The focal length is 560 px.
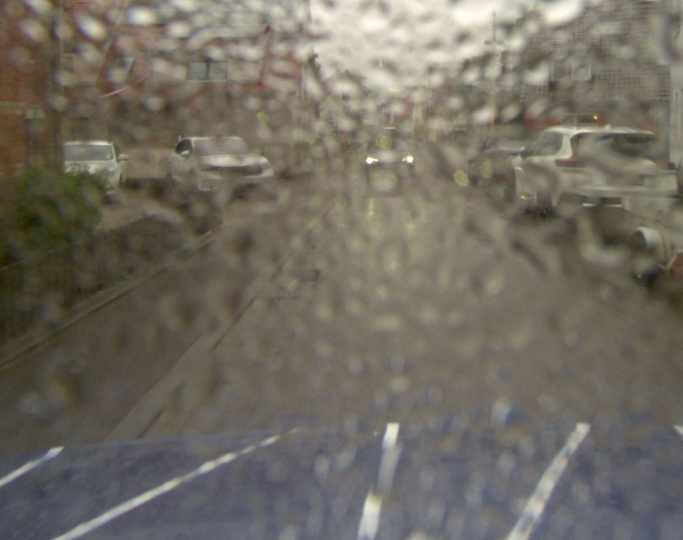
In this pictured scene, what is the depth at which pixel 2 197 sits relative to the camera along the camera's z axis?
6736mm

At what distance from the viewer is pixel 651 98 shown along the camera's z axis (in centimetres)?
2140

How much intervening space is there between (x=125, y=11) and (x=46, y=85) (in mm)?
21481

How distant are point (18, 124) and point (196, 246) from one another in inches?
99.9

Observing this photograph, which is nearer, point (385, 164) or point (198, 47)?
point (385, 164)

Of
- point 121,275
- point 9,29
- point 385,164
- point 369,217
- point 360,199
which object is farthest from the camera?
point 385,164

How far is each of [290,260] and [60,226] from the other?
2707 millimetres

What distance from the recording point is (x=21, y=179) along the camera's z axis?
23.4ft

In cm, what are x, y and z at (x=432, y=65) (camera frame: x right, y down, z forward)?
(1195, -2641, 6924)

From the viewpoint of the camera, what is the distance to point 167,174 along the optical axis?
1788 cm

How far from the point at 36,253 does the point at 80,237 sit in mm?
452

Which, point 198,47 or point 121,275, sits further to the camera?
point 198,47

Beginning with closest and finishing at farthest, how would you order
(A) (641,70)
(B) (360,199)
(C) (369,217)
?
(C) (369,217), (B) (360,199), (A) (641,70)

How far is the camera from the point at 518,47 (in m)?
55.1

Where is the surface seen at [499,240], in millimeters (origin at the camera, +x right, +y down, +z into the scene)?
(2354, -424, 8221)

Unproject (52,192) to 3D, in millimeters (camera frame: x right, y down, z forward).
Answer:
(-3102, -875, 6388)

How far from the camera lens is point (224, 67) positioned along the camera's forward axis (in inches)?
916

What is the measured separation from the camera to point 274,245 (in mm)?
8609

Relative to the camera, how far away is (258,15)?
80.3ft

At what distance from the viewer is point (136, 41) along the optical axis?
24.5 m

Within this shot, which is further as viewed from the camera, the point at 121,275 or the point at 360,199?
the point at 360,199

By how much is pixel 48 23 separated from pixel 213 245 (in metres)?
3.55

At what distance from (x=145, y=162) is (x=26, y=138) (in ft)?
36.0
